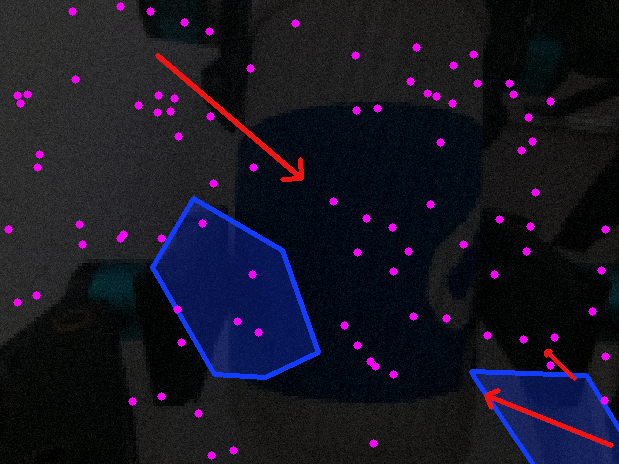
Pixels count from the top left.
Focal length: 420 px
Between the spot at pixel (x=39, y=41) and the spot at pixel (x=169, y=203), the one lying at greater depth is the spot at pixel (x=39, y=41).
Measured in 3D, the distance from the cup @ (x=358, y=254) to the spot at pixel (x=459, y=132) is 2.7 centimeters.
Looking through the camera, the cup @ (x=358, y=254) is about 6.9 centimeters away.
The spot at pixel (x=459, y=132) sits 7.1 centimeters from the camera.
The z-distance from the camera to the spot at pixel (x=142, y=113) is 23.9 centimeters.
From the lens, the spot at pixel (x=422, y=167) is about 6.9 centimeters away.
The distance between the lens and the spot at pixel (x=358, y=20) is 6.8 centimeters.
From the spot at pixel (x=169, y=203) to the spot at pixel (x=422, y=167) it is 16.5 centimeters.
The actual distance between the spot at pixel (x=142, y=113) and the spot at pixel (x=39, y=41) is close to 9.3 centimeters.
